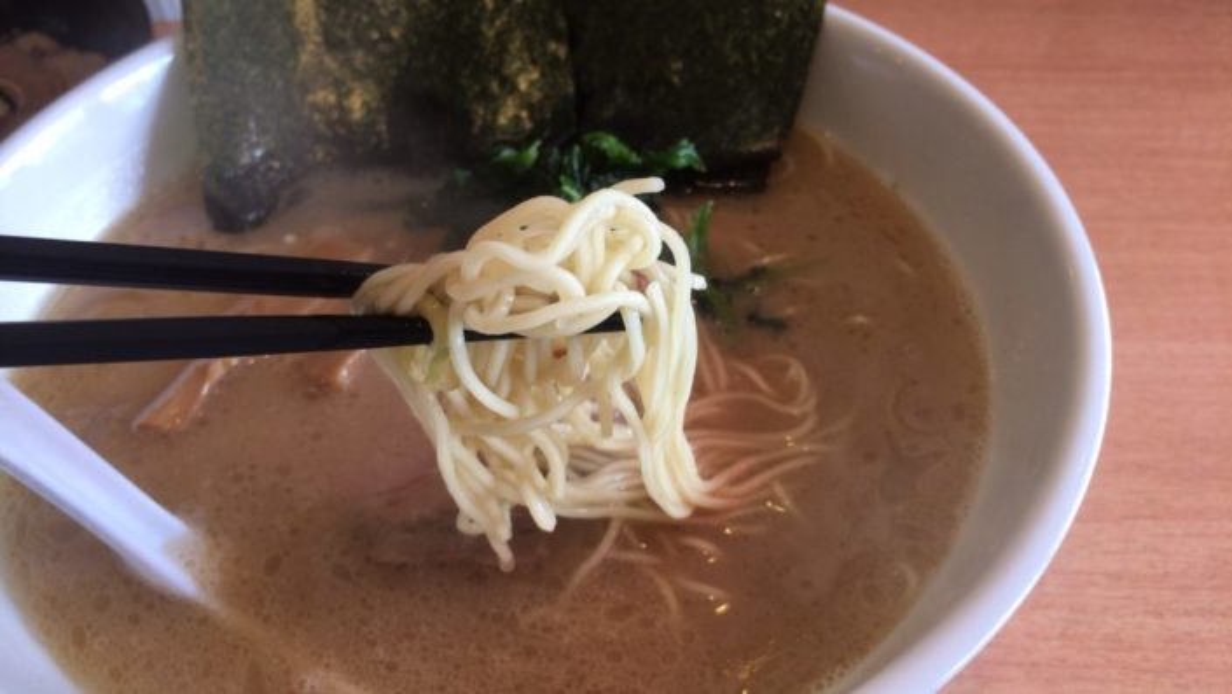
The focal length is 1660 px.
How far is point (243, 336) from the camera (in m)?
0.223
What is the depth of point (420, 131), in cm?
34.0
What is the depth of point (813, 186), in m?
0.336
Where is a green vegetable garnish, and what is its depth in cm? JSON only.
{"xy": [547, 177], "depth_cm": 33.0}
